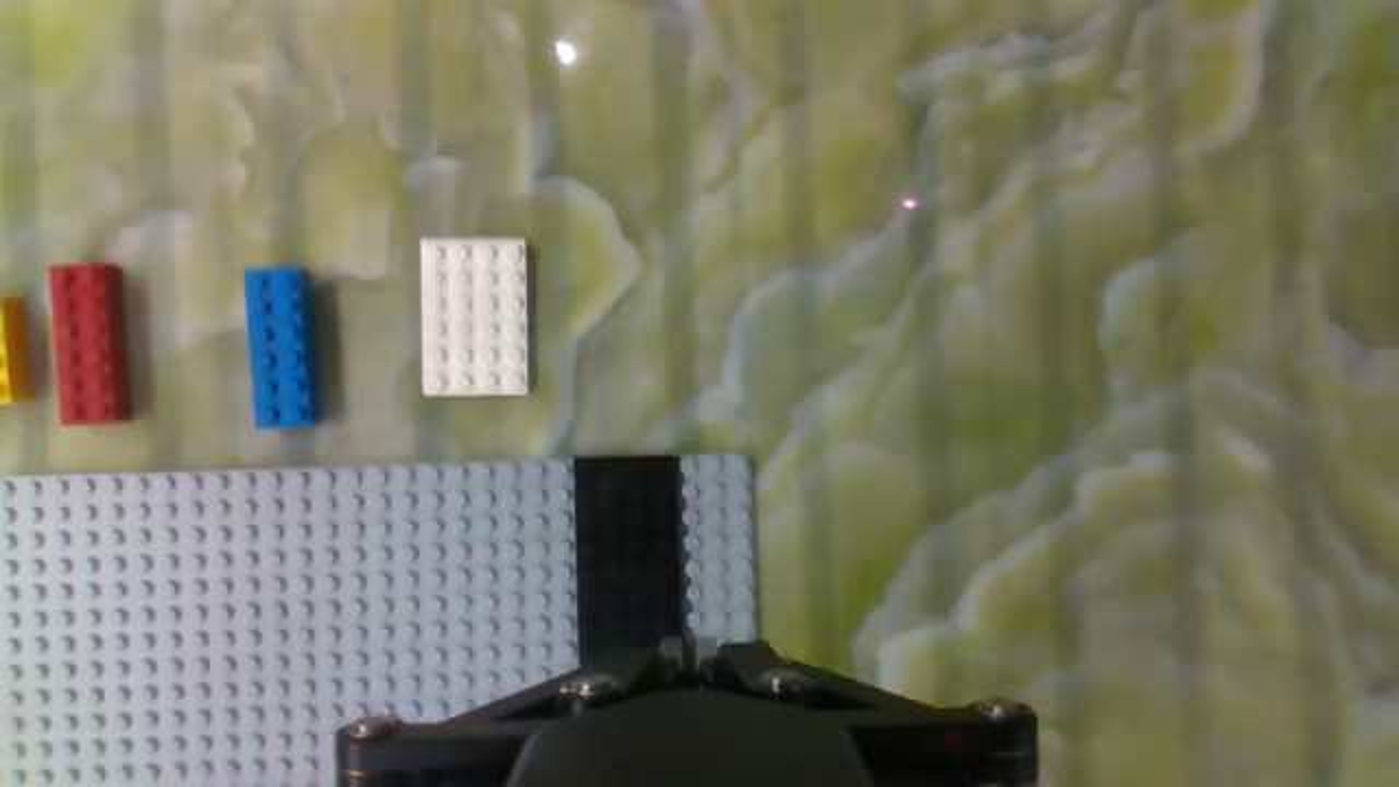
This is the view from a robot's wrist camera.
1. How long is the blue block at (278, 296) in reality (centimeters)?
approximately 4.7 cm
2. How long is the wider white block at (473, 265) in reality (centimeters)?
approximately 4.7 cm
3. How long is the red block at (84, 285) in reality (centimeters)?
approximately 4.7 cm
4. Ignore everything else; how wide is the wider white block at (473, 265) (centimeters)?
approximately 3.2 cm
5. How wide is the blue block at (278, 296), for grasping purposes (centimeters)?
approximately 1.9 cm
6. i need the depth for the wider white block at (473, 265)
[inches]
approximately 11.8 in
